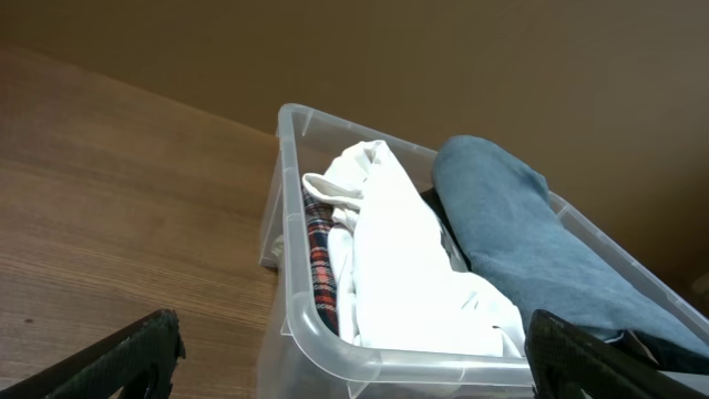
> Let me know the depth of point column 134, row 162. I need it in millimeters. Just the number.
396
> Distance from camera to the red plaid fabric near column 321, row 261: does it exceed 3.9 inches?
yes
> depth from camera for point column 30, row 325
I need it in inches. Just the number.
8.7
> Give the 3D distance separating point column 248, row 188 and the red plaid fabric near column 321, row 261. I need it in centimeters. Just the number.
24.2
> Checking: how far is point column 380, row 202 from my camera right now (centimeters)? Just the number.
26.4
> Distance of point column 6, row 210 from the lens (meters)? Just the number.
0.282
